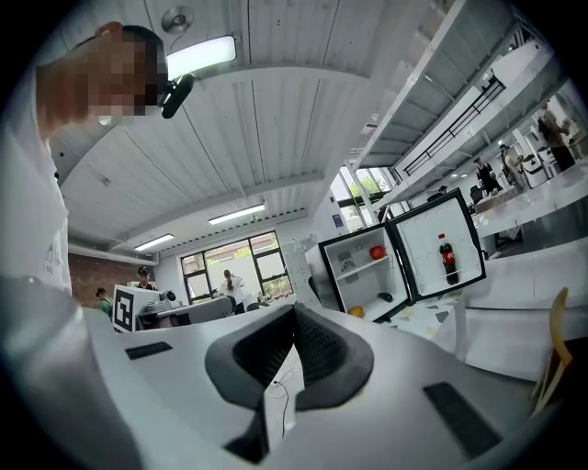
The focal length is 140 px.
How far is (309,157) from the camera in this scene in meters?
2.253

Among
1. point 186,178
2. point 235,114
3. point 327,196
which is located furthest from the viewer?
point 327,196

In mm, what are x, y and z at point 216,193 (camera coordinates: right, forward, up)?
(-1458, 2336, 770)

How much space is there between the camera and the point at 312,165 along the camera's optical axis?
2498 mm

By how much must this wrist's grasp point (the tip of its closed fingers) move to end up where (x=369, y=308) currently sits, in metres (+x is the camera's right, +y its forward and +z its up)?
(0.425, 0.556, -0.362)

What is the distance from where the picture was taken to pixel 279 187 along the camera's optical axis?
8.452 feet

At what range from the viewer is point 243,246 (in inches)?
168.16

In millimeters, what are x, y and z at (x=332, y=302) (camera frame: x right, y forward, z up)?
(181, 620, -330)

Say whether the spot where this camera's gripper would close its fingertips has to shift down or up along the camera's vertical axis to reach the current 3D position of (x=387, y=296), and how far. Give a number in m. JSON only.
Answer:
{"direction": "down", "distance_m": 0.294}

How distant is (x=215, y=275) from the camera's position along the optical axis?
398.5cm

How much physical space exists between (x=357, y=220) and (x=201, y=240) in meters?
5.244

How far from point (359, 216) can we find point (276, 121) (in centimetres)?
415.7

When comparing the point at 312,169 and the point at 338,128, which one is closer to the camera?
the point at 338,128

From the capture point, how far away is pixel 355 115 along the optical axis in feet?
4.460

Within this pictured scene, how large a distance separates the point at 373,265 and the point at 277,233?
3.564 metres

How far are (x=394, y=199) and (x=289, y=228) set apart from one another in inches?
136.96

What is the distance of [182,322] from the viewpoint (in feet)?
0.406

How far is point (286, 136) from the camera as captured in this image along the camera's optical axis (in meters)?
1.696

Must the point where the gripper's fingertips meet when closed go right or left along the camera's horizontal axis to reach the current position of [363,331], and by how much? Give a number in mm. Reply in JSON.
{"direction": "right", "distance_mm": 45}

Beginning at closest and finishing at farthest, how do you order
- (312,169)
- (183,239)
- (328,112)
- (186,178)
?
(328,112) → (186,178) → (312,169) → (183,239)

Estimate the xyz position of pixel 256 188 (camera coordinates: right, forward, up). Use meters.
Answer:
(-0.717, 2.513, 0.870)

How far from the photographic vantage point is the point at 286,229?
13.973 feet

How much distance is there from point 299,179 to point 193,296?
4753 mm

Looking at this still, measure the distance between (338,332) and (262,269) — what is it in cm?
432.6

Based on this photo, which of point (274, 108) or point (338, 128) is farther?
point (338, 128)

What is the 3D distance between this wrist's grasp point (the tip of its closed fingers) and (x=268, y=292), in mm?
4285

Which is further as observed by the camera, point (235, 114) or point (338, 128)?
point (338, 128)
